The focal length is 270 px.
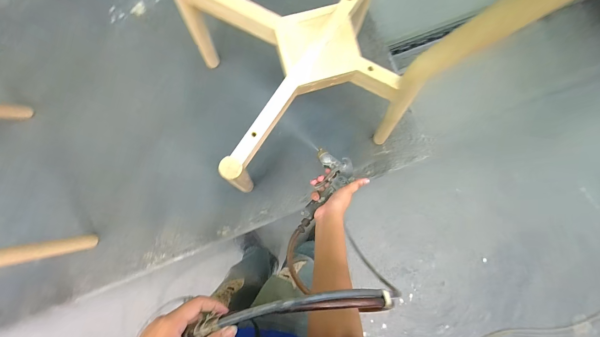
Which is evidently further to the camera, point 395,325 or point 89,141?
point 395,325

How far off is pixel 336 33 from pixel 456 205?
1175mm

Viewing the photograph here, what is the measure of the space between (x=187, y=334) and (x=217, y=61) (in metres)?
0.782

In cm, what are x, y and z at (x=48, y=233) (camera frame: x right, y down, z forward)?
(-77.6, 20.2, 83.0)

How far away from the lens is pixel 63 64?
2.903 ft

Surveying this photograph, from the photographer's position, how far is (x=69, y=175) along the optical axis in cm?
86.0

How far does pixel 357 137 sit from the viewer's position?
35.07 inches

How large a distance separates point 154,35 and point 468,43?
1.516 meters

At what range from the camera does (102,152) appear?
0.858 m

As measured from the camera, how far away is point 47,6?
2.927 ft

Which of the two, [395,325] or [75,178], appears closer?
[75,178]

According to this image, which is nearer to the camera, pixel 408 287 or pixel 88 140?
pixel 88 140

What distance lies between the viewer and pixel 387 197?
1295 mm

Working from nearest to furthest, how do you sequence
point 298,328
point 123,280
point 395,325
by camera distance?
point 298,328 < point 123,280 < point 395,325

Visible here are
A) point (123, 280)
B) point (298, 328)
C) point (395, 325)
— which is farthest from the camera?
point (395, 325)

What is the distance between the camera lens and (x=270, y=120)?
485 millimetres

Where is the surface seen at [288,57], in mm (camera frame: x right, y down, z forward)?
(-21, -205, 496)

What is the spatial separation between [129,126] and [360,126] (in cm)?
74.9

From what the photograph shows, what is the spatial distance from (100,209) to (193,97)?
46.2 centimetres

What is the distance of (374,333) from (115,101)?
139.5 cm

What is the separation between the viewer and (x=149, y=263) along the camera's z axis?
854 millimetres

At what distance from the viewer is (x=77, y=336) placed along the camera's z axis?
4.061 feet

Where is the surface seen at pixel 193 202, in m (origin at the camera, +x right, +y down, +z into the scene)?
(-0.357, 0.115, 0.901)
